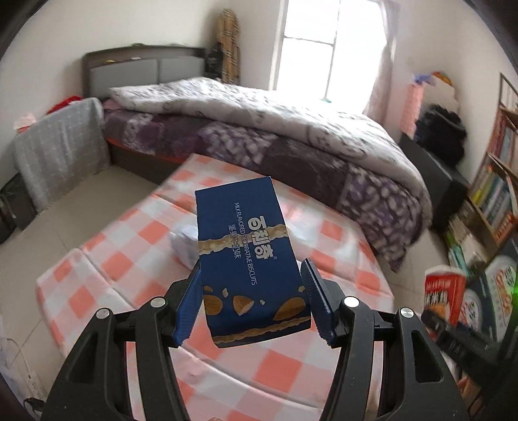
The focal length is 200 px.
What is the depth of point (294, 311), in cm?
8.9
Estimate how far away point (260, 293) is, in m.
0.094
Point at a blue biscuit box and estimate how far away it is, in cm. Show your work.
Pixel: (246, 256)
Endpoints: (201, 271), (293, 253)
Size in pixels = √((293 - 201)² + (271 - 253)²) = 94 px
True size ≈ 5.1 cm
Distance = focal length × true size / size in pixels = 200 × 5.1 / 94 = 10.9 cm
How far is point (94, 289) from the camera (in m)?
0.256
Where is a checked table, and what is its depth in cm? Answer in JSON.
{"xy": [129, 259], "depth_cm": 32.3}
